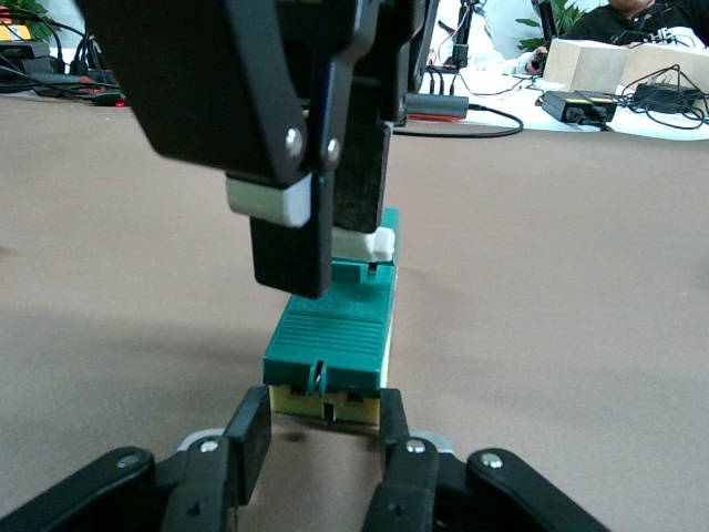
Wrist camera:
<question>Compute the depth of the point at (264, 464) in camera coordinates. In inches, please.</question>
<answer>6 in.</answer>
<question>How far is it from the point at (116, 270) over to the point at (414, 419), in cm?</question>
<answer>19 cm.</answer>
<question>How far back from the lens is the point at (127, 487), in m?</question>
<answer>0.10 m.</answer>
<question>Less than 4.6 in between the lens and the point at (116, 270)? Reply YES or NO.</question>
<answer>NO.</answer>
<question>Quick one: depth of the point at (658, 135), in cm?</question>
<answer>58 cm.</answer>
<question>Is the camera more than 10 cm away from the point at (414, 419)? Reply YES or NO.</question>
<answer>YES.</answer>
